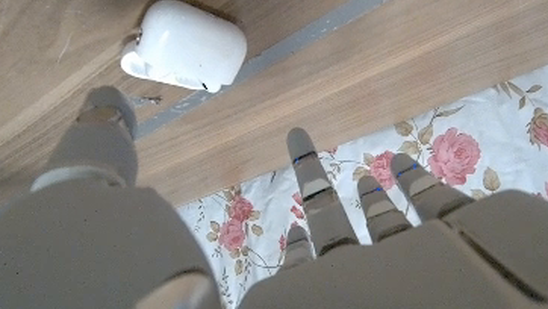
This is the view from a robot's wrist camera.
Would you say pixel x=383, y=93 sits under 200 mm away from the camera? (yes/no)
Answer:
No
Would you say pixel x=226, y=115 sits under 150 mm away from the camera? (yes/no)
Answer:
No
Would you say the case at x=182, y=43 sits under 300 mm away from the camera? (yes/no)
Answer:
Yes
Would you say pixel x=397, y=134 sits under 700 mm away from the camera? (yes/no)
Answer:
Yes
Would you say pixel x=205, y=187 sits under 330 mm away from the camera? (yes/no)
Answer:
No
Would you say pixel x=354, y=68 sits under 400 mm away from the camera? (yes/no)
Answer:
Yes
